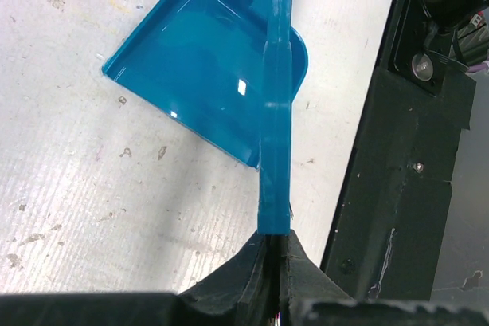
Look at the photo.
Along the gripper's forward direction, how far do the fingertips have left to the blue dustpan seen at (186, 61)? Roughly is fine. Estimated 16 centimeters.
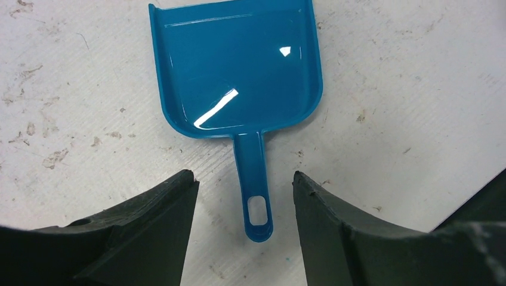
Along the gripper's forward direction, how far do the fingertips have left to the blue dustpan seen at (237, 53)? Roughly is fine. Estimated 11 centimeters.
